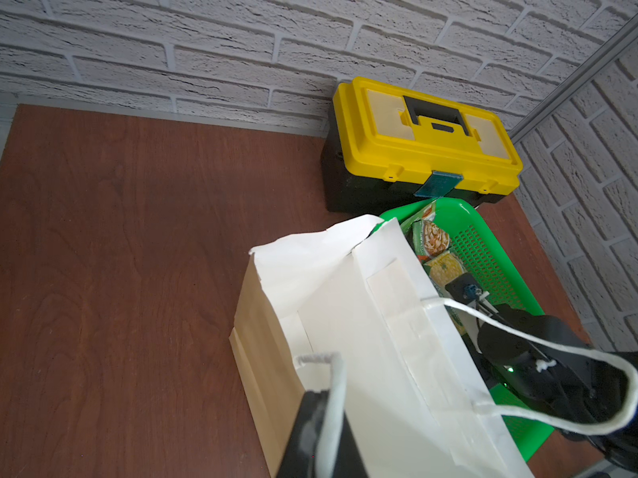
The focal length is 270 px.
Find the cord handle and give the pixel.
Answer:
(336, 384)

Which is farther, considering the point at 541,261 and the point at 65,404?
the point at 541,261

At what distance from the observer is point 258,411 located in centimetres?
32.7

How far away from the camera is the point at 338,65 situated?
533mm

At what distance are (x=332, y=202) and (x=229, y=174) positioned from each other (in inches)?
7.95

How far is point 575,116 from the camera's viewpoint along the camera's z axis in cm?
65.5

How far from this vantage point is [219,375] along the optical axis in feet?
1.207

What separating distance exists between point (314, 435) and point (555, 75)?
36.38 inches

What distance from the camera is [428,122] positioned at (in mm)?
458

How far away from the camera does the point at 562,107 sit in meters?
0.678

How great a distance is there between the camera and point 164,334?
1.213ft

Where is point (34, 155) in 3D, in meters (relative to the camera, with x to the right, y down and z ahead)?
(-0.442, -0.123, 0.426)

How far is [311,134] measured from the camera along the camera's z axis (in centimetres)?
62.8

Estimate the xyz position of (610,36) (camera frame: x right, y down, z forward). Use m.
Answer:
(0.644, -0.421, 0.585)

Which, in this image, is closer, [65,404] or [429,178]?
[65,404]

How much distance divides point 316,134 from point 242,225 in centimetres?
29.0

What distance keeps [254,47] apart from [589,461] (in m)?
0.953

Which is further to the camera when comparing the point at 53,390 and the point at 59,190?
the point at 59,190
